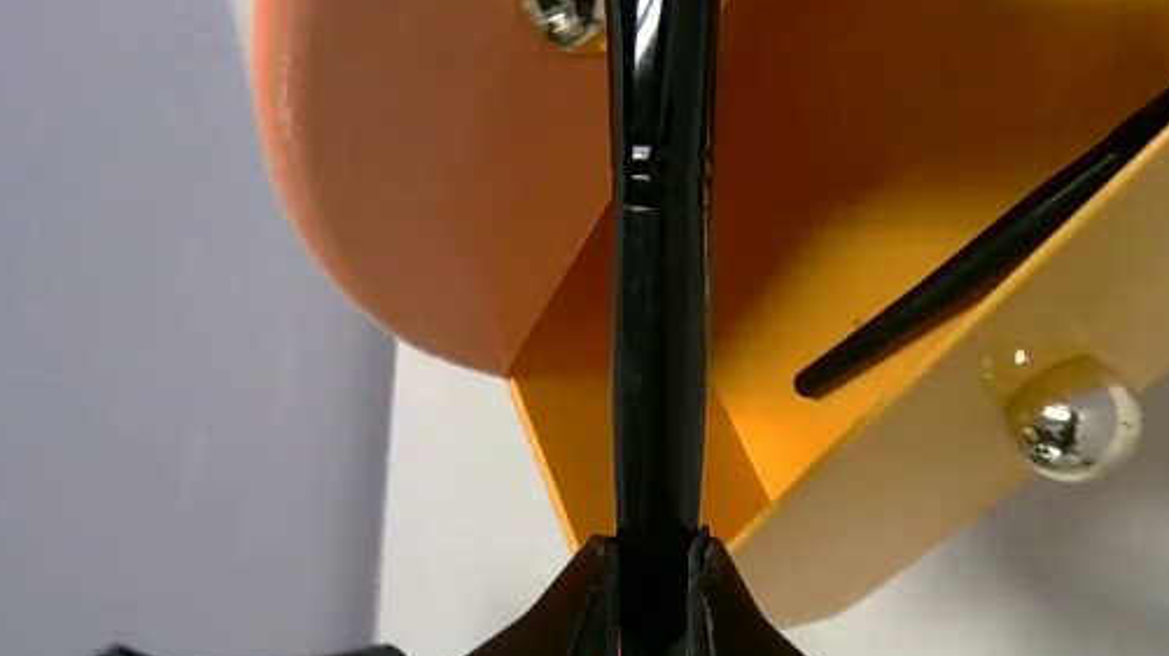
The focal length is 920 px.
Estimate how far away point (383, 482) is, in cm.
77.8
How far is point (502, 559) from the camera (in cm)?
60.1
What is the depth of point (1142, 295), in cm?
15.2
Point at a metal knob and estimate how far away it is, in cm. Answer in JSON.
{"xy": [1074, 421], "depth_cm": 16.0}
